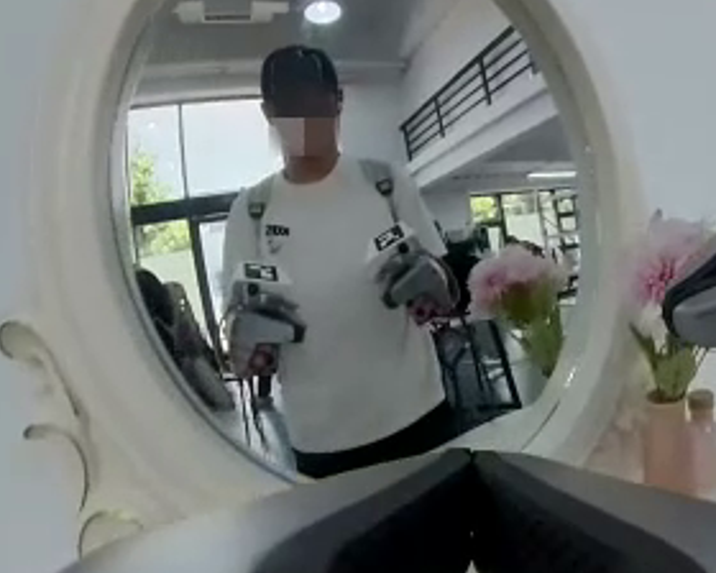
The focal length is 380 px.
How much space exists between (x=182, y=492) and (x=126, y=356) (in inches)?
3.59

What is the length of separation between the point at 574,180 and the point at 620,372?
0.225 m

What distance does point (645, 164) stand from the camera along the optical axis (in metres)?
0.388

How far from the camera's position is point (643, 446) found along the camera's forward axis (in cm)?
31.3

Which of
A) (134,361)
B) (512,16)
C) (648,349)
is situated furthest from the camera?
(512,16)

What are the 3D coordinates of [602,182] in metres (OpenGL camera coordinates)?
(0.271, 0.120, -0.367)

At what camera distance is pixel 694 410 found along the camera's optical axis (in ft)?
1.008

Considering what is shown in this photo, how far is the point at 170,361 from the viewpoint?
0.266 metres

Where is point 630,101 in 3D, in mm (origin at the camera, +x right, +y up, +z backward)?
(338, 244, -380)

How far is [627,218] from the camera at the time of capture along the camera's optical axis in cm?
35.7

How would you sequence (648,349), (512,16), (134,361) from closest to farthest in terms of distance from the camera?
(134,361) → (648,349) → (512,16)

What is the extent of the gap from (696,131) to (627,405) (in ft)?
1.597

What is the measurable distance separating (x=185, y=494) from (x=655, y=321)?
40.0 cm

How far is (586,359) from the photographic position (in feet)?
1.166

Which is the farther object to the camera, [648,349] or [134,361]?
[648,349]

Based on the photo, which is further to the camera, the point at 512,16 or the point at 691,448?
the point at 512,16

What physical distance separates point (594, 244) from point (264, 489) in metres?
0.402

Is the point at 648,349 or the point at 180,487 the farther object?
the point at 648,349

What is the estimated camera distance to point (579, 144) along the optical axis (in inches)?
14.80

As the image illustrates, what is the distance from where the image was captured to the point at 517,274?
0.440 metres

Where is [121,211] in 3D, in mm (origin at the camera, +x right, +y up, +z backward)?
(-160, 48, -251)

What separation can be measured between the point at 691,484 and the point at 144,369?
49.6cm

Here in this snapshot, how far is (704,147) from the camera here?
1.492 ft
